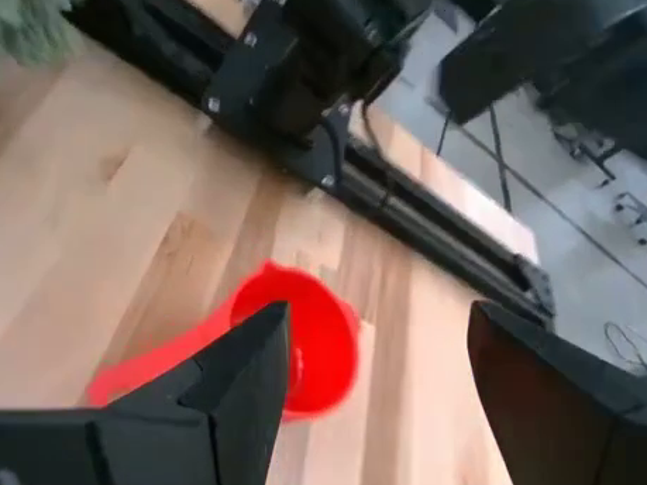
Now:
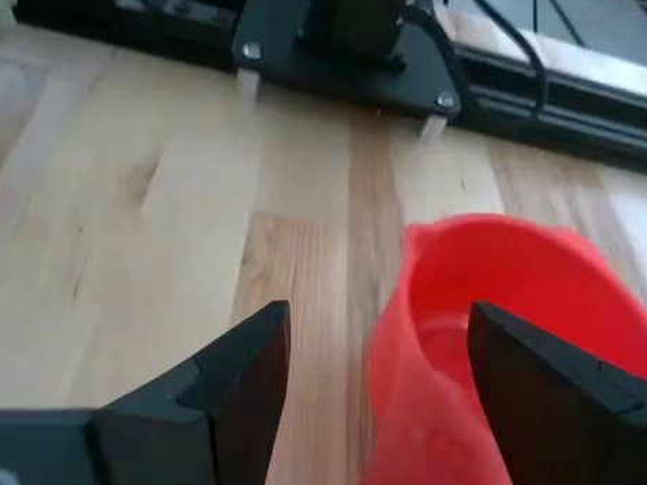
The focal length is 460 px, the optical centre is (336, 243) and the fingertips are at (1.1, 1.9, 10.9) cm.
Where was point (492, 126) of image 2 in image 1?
[355, 204]
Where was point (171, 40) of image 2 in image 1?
[162, 72]
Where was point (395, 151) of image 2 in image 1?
[285, 200]
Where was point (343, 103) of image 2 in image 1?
[262, 156]
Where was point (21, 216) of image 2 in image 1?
[29, 166]
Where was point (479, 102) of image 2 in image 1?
[351, 187]
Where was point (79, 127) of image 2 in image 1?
[78, 116]
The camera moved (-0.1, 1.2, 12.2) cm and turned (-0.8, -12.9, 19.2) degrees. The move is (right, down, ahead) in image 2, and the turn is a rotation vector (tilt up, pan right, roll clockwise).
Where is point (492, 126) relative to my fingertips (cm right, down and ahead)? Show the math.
Match in image 1: (355, 204)
Lens distortion: small
Without the rotation = (355, 204) rotated by (0.8, 12.9, -19.2) degrees = (444, 174)
Parallax in x = 444 - 492 = -48 px
Pixels from centre = 444 - 336 = 108 px
Depth = (focal length * move right - pixels from centre * move ahead) / parallax = (460 * (-0.1) - 108 * 12.2) / (-48) = (-46 - 1317.6) / (-48) = -1363.6 / (-48) = 28.4 cm
Right of the camera = (x - centre x) * depth / focal length = (492 - 336) * 28.4 / 460 = 9.6 cm
Down from the camera = (y - centre y) * depth / focal length = (126 - 243) * 28.4 / 460 = -7.2 cm
From the fingertips = (right, down, depth) - fingertips = (9.6, -7.2, 28.4) - (1.1, 1.9, 10.9) = (8.5, -9.1, 17.5) cm
Between the fingers? no
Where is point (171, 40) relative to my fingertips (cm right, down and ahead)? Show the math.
Match in image 1: (162, 72)
Lens distortion: small
Without the rotation = (162, 72) rotated by (0.8, 12.9, -19.2) degrees = (227, 123)
Parallax in y = 123 - 40 = 83 px
Pixels from centre = 123 - 243 = -120 px
Depth = (focal length * move down - pixels from centre * move ahead) / parallax = (460 * 1.2 - (-120) * 12.2) / 83 = (552 - (-1464)) / 83 = 2016 / 83 = 24.3 cm
Right of the camera ≈ -8.8 cm
Down from the camera ≈ -10.8 cm
From the fingertips = (right, down, depth) - fingertips = (-8.8, -10.8, 24.3) - (1.1, 1.9, 10.9) = (-9.9, -12.7, 13.4) cm
Between the fingers? no
